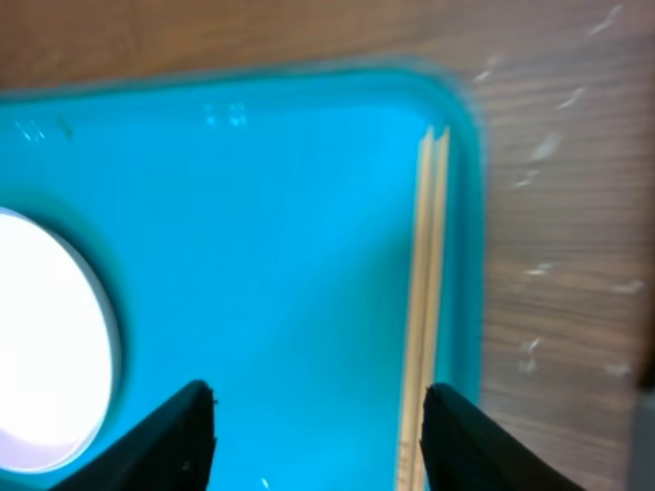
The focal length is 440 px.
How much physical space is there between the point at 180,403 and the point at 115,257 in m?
0.244

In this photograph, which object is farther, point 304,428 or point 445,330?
point 304,428

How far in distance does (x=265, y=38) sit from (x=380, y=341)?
18.5 cm

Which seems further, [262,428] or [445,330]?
[262,428]

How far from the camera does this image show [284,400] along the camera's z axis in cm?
27.0

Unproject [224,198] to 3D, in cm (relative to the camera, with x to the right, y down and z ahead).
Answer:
(-6.3, -2.9, 26.9)

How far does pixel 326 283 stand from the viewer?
25.6 cm

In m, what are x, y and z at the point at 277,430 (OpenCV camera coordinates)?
(-0.031, 0.115, 0.274)

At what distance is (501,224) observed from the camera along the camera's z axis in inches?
9.01

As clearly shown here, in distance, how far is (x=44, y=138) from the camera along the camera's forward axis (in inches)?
11.97

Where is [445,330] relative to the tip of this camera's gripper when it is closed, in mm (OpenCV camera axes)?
(65, 11, 143)

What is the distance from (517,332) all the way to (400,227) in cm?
8.1

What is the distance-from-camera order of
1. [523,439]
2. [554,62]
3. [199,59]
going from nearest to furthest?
1. [554,62]
2. [523,439]
3. [199,59]

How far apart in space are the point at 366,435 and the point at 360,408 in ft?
0.054

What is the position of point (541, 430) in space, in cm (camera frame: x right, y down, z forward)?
(11.1, 9.6, 23.3)

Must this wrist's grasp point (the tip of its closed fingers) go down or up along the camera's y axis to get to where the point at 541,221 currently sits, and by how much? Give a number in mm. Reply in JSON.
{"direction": "up", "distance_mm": 46}

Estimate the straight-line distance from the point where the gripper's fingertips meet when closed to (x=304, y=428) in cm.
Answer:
19.0

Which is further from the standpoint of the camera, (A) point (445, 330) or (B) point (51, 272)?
(B) point (51, 272)

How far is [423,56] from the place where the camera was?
0.231 m

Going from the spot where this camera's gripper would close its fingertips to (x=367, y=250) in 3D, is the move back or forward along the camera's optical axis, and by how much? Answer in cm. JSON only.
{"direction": "forward", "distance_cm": 15.3}

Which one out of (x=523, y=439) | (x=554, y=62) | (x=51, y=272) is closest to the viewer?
(x=554, y=62)

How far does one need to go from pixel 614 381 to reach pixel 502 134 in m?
0.134

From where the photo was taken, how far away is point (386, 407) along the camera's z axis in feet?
0.828

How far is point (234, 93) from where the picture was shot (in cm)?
25.6

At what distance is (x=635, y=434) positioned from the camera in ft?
0.720

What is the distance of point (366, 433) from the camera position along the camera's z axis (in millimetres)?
257

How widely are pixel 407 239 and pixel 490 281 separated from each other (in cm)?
4.8
